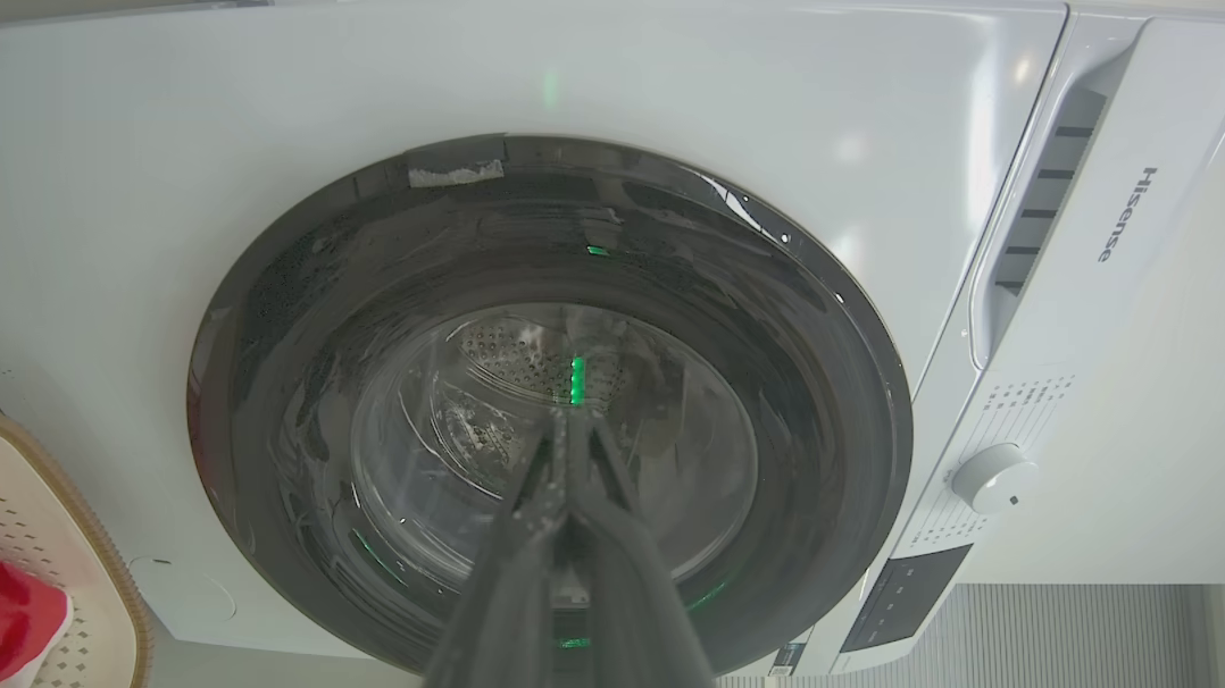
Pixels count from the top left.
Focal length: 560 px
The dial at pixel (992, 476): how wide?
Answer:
About 0.060 metres.
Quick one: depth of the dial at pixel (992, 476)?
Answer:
About 0.439 metres.
